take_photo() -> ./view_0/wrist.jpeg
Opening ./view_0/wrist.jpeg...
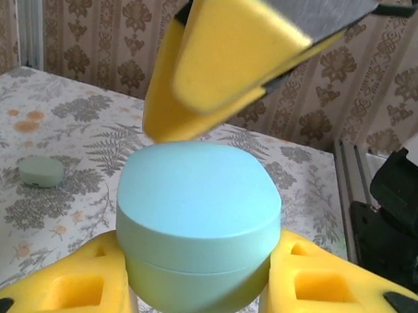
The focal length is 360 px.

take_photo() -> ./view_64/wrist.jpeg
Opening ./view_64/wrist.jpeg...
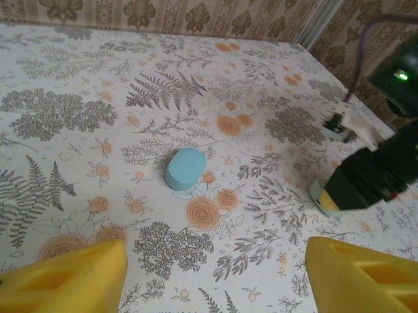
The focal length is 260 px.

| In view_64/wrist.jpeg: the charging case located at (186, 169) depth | 12 in. |
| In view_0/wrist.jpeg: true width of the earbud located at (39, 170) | 2 in. |
